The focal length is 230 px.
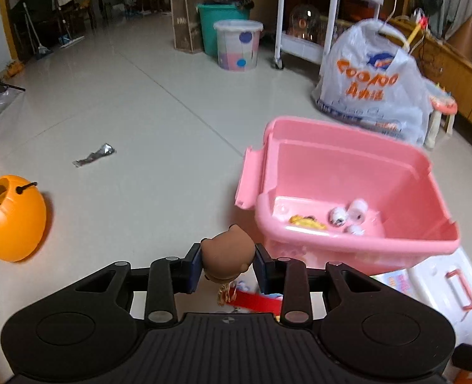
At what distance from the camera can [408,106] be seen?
18.92 inches

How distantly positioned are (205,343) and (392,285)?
298mm

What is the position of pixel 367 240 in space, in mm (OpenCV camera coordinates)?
(122, 44, 187)

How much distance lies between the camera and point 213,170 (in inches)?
17.91

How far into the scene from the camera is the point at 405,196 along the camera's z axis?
1.056 ft

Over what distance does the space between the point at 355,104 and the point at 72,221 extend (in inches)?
28.04

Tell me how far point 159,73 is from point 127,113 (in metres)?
0.305

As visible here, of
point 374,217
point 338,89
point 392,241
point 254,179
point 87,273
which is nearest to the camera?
point 392,241

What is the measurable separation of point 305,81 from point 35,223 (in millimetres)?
908

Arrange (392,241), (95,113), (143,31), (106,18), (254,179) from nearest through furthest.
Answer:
(392,241), (254,179), (95,113), (143,31), (106,18)

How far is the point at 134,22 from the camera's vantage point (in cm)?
201.7

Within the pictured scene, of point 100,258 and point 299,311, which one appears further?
point 100,258

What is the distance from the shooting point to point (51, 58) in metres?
1.405

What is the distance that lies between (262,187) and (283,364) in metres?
0.204

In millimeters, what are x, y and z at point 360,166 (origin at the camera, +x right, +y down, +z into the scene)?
(201, -40, 334)

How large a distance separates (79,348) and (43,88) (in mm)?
1435

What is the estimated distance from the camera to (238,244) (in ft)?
0.437

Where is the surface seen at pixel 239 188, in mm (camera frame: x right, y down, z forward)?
(4, -4, 264)

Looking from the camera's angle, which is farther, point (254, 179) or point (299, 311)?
point (254, 179)

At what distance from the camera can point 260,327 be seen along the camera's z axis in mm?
55

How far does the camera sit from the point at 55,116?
62.4cm

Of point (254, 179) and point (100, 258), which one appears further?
point (100, 258)

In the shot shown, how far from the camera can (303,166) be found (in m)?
0.352
